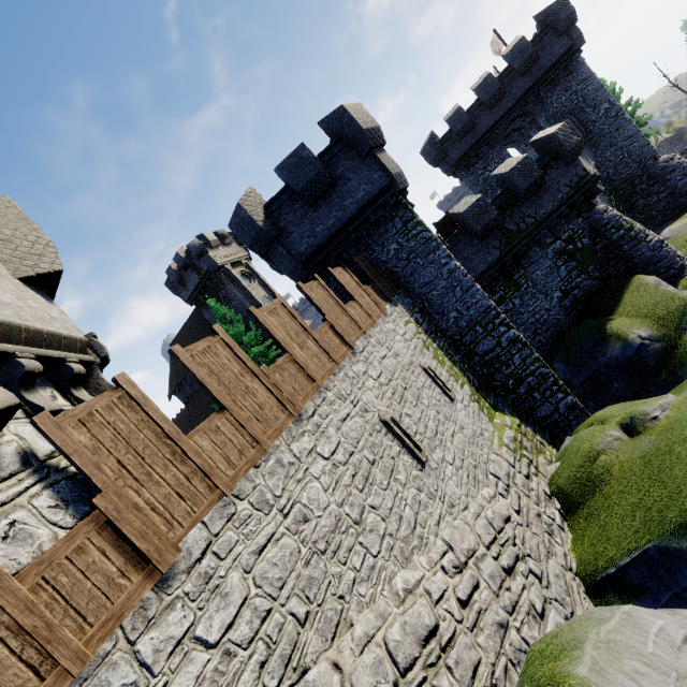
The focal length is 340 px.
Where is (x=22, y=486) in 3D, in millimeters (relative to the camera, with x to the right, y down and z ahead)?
(-3283, 1463, 3508)

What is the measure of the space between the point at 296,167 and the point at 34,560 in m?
12.7

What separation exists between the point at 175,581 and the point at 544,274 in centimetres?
2106

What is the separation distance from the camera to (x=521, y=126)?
1241 inches

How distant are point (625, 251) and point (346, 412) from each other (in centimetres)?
1965

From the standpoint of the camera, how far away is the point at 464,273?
1390cm

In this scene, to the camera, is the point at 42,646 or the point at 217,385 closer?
the point at 42,646

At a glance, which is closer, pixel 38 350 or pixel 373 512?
pixel 38 350

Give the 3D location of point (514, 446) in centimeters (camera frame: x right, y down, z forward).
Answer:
(580, 347, 1164)

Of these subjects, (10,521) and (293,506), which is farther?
(293,506)

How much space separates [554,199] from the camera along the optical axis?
60.0 ft

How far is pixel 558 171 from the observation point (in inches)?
716

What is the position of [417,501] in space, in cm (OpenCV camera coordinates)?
(155, 333, 722)

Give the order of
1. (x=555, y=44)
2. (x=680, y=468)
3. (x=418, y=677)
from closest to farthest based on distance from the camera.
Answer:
(x=418, y=677) → (x=680, y=468) → (x=555, y=44)

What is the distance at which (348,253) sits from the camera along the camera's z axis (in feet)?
45.4

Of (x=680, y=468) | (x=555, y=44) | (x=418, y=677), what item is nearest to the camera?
(x=418, y=677)

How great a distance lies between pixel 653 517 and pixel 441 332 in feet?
26.8

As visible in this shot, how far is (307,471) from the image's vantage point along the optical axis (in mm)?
5812

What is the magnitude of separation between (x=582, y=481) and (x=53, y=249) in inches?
577

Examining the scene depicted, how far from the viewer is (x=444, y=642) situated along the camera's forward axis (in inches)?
206

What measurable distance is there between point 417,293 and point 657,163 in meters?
22.7

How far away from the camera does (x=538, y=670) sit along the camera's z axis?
3588 mm

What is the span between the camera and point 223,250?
127 ft
